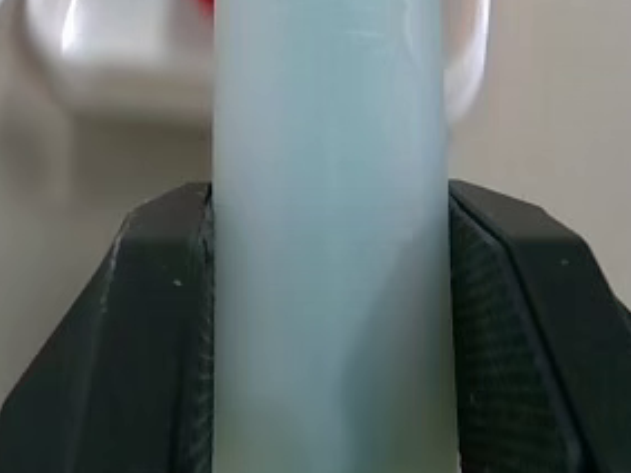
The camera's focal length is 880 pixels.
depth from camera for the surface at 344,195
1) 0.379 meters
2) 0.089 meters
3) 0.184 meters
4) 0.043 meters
2

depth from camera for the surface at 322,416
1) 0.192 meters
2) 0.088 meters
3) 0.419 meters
2

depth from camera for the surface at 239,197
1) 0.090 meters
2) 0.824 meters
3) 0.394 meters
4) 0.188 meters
1

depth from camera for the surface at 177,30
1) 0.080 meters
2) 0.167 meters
2

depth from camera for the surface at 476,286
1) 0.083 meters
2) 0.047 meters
1

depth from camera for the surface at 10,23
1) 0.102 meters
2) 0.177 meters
2

